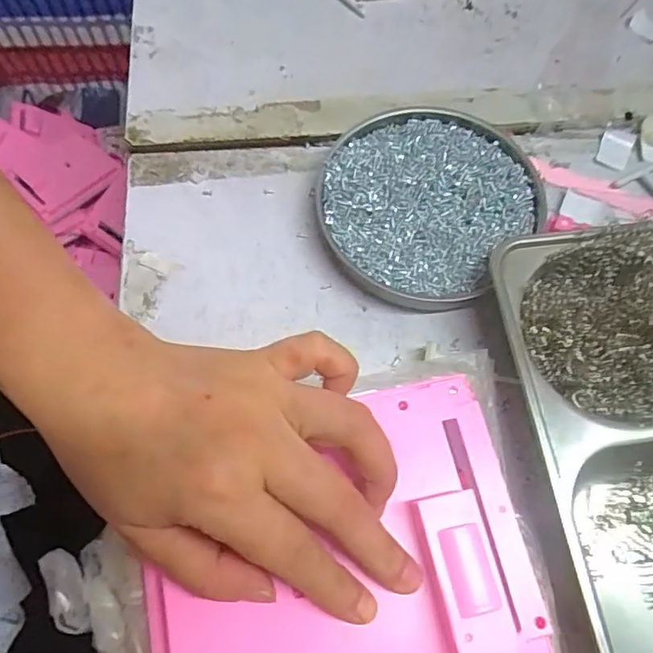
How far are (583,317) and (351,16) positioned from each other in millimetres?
296

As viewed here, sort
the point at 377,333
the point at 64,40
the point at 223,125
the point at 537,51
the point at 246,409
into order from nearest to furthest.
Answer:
the point at 246,409 < the point at 377,333 < the point at 223,125 < the point at 537,51 < the point at 64,40

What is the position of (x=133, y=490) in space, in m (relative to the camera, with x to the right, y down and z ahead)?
(-0.067, 0.057, 0.188)

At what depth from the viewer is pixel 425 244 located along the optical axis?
0.327 meters

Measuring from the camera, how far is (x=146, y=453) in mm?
189

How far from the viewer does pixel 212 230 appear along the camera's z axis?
0.345 m

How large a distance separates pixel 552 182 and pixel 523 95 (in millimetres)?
71

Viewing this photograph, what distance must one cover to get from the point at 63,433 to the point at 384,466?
0.123 meters

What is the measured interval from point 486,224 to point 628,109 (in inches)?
6.09

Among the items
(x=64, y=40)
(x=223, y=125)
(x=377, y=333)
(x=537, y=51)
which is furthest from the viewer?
(x=64, y=40)

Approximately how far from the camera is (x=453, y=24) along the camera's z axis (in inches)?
16.45

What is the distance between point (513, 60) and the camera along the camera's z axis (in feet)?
1.334

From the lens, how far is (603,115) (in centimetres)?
38.1

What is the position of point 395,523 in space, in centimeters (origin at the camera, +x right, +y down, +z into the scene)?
(2.9, 8.4, 23.0)

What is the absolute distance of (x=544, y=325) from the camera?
0.284 m

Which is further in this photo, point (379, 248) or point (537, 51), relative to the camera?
point (537, 51)

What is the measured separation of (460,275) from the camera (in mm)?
316

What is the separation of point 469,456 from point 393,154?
195mm

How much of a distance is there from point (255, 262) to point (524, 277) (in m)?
0.158

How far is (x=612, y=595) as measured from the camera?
0.269 meters

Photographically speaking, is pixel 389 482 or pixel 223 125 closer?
pixel 389 482

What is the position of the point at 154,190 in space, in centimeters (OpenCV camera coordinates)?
(-11.4, -8.9, 35.5)

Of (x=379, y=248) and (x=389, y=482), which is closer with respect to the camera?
(x=389, y=482)
